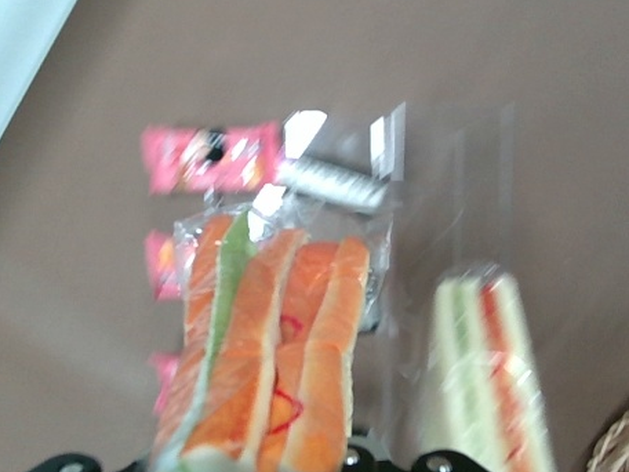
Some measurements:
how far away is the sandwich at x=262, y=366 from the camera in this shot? 11.8 cm.
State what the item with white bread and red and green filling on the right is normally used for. Eating
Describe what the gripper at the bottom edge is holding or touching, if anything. The gripper seems to be at or around the plastic-wrapped orange bread item, but it isn't clear whether it is gripping it.
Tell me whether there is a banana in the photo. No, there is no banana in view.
